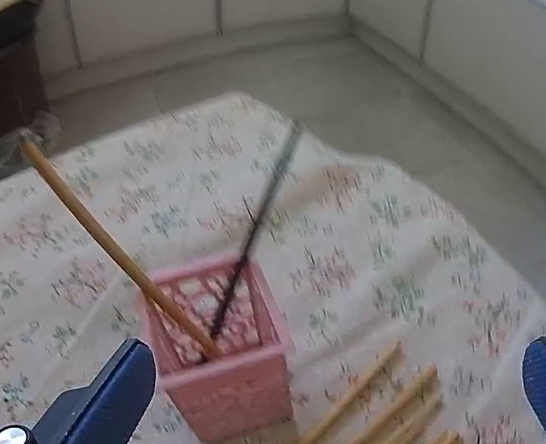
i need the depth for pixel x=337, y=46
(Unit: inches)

52.7 inches

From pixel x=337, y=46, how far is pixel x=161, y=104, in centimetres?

58.4 centimetres

